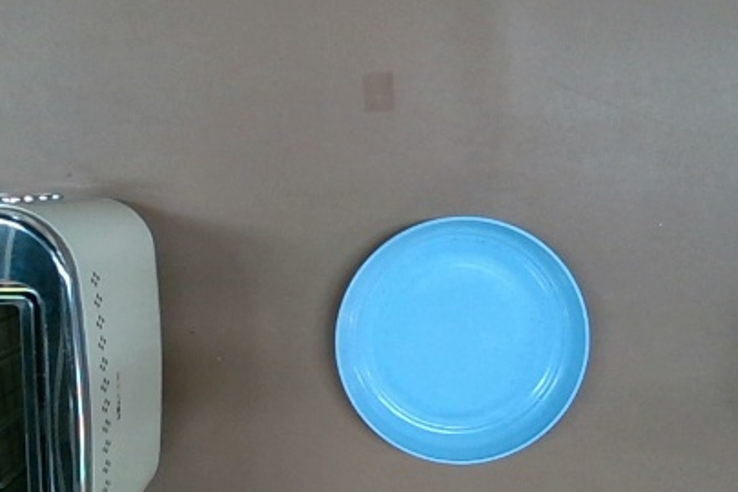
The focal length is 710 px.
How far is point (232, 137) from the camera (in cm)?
55.8
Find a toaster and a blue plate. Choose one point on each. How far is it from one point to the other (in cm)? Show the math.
Toaster: at (30, 292), depth ≈ 39.1 cm
Blue plate: at (463, 338), depth ≈ 56.6 cm
Difference across the image ≈ 27.6 cm
Depth difference = 56.6 − 39.1 = 17.5 cm
Straight-line distance = √(difference across the image² + depth difference²) = √(27.6² + 17.5²) = 32.7 cm
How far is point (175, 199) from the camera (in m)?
0.56
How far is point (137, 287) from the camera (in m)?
0.50
